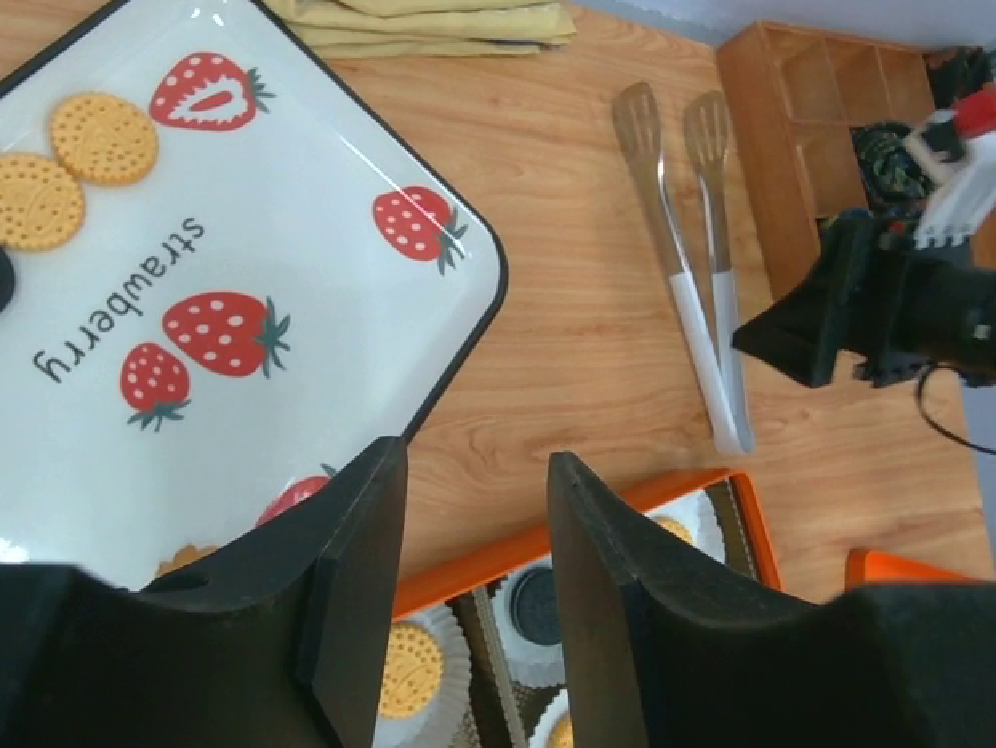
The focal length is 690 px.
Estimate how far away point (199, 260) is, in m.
0.37
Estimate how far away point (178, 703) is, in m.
0.05
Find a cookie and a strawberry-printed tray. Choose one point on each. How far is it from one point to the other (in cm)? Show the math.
Cookie: pixel (23, 194), depth ≈ 32.4 cm
Strawberry-printed tray: pixel (240, 332), depth ≈ 37.1 cm
Difference across the image ≈ 10.8 cm
Depth difference = 37.1 - 32.4 = 4.7 cm
Straight-line distance = √(difference across the image² + depth difference²) = √(10.8² + 4.7²) = 11.8 cm
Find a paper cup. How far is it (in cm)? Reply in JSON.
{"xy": [447, 707], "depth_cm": 38.0}
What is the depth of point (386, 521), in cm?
11.7
